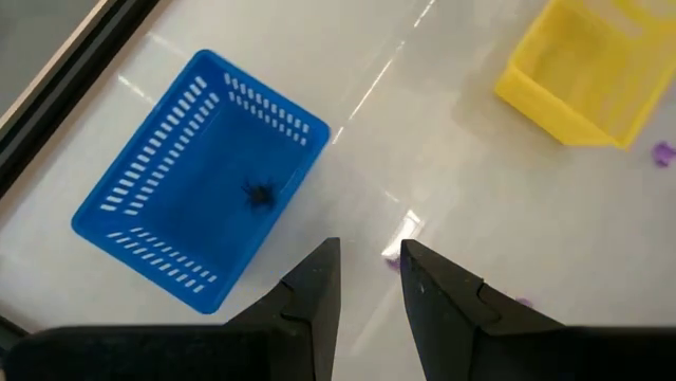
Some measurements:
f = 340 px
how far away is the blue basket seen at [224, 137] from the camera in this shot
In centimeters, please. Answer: It's roughly 29.0cm from the lens.
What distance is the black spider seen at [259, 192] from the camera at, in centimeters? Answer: 28.7cm or so.
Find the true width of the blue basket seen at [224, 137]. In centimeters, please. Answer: Around 11.2cm, I'd say.
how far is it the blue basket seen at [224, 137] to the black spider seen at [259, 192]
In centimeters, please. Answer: Close to 5.6cm.
